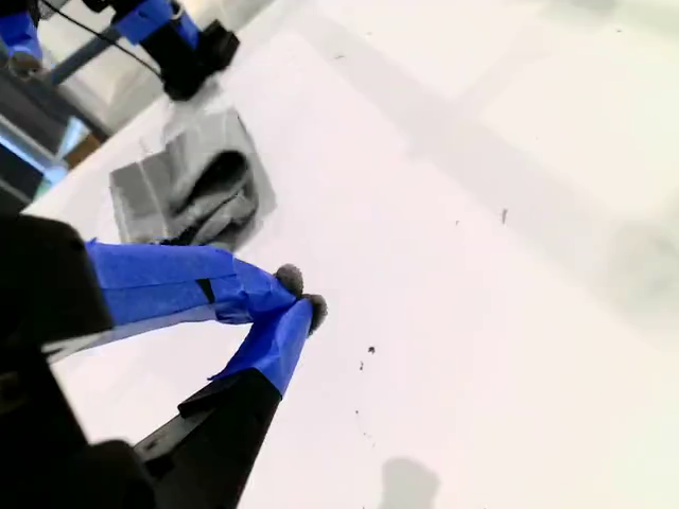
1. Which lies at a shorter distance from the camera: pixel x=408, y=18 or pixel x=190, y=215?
Pixel x=190, y=215
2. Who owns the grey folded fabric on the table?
Can't tell from the photo
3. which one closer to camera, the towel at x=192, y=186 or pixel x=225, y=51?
The towel at x=192, y=186
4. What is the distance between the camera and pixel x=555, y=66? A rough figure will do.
About 253 mm
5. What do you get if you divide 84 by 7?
It's 12
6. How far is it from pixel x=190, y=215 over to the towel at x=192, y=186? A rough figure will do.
About 23 mm
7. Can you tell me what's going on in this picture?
A black gripper with blue-covered fingers is held over a white surface, with a crumpled grey cloth and another blue-and-black device nearby.
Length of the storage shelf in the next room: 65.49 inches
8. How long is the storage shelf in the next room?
65.49 inches
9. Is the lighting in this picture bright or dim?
Bright
